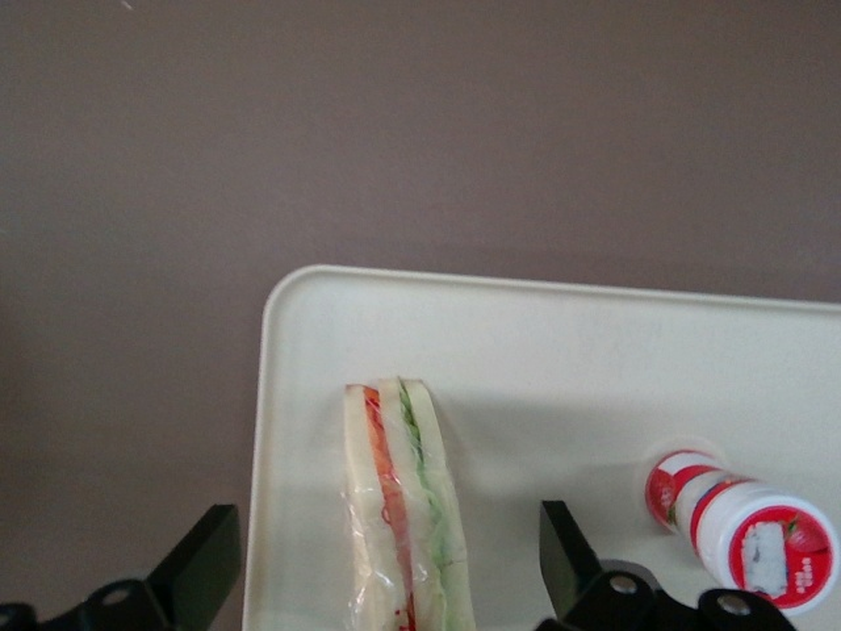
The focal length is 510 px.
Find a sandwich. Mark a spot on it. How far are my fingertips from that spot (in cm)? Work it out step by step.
Where the fingertips would meet: at (386, 486), depth ≈ 16.3 cm
Sandwich: at (405, 505), depth ≈ 24.9 cm
Forward = object depth − fingertip depth = 24.9 − 16.3 = 8.6 cm
Right of the fingertips ≈ 0.3 cm
Down from the fingertips ≈ 3.7 cm
Straight-line distance = √(forward² + right² + down²) = √(8.6² + 0.3² + 3.7²) = 9.4 cm
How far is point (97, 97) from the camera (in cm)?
30.2
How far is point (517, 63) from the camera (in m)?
0.302
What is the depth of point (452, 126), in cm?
30.2
